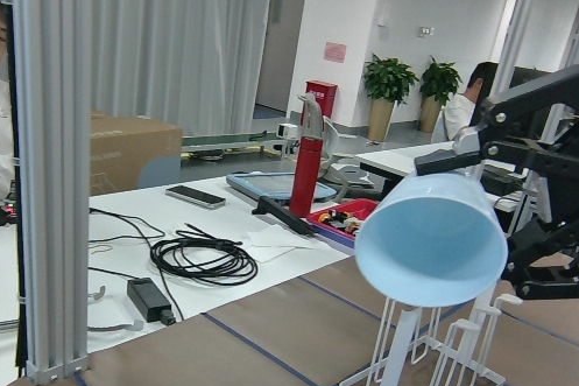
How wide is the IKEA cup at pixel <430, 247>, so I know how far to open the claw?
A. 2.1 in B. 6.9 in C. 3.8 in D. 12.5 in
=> C
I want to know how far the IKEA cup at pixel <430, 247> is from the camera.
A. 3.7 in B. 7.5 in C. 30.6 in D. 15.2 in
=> D
